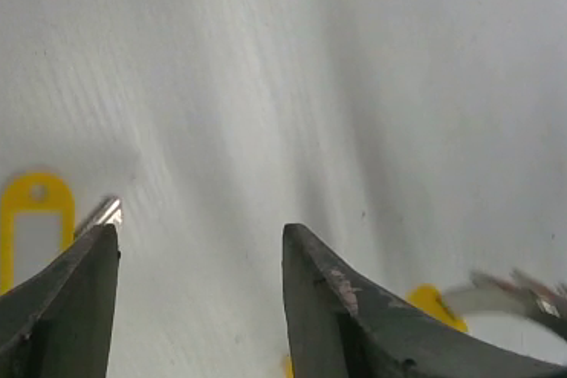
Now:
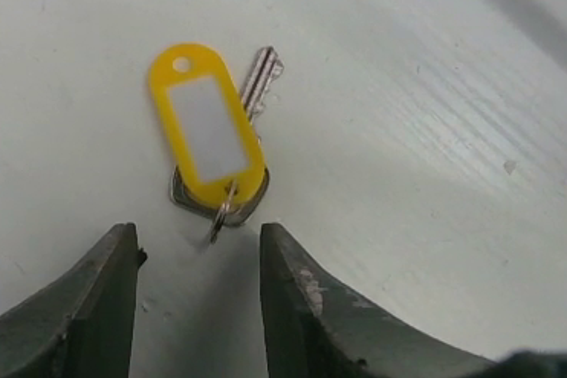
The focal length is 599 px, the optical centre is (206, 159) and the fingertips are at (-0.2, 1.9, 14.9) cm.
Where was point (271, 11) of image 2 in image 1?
[133, 161]
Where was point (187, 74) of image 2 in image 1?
[39, 203]
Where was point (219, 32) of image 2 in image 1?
[77, 168]
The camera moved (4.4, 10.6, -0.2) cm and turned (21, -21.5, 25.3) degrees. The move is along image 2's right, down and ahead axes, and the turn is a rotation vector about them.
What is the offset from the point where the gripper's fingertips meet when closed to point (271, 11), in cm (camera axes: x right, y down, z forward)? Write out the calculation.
Same point in image 1: (133, 161)
Lens distortion: small
With the camera's turn undone = (133, 161) rotated by (-21, 21.5, -25.3) degrees = (421, 372)
Shift in y = 372 − 11 = 361 px
Pixels from centre = 372 − 159 = 213 px
Depth = (focal length × move down − pixels from centre × move ahead) ÷ shift = (599 × 10.6 − 213 × (-0.2)) ÷ 361 = (6349.4 − (-42.6)) ÷ 361 = 6392 ÷ 361 = 17.7 cm
Right of the camera = (x − centre x) × depth ÷ focal length = (271 − 206) × 17.7 ÷ 599 = 1.9 cm
Down from the camera = (y − centre y) × depth ÷ focal length = (11 − 159) × 17.7 ÷ 599 = -4.4 cm
From the fingertips = (right, down, depth) − fingertips = (1.9, -4.4, 17.7) − (-0.2, 1.9, 14.9) = (2.1, -6.3, 2.8) cm
Between the fingers? no
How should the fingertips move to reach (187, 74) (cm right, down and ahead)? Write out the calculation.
Same point in image 1: (39, 203)
Lens distortion: small
With the camera's turn undone = (39, 203) rotated by (-21, 21.5, -25.3) degrees = (348, 456)
Shift in y = 456 − 74 = 382 px
Pixels from centre = 456 − 159 = 297 px
Depth = (focal length × move down − pixels from centre × move ahead) ÷ shift = (599 × 10.6 − 297 × (-0.2)) ÷ 382 = (6349.4 − (-59.4)) ÷ 382 = 6408.8 ÷ 382 = 16.8 cm
Right of the camera = (x − centre x) × depth ÷ focal length = (187 − 206) × 16.8 ÷ 599 = -0.5 cm
Down from the camera = (y − centre y) × depth ÷ focal length = (74 − 159) × 16.8 ÷ 599 = -2.4 cm
From the fingertips = (right, down, depth) − fingertips = (-0.5, -2.4, 16.8) − (-0.2, 1.9, 14.9) = (-0.3, -4.3, 1.9) cm
Between the fingers? no
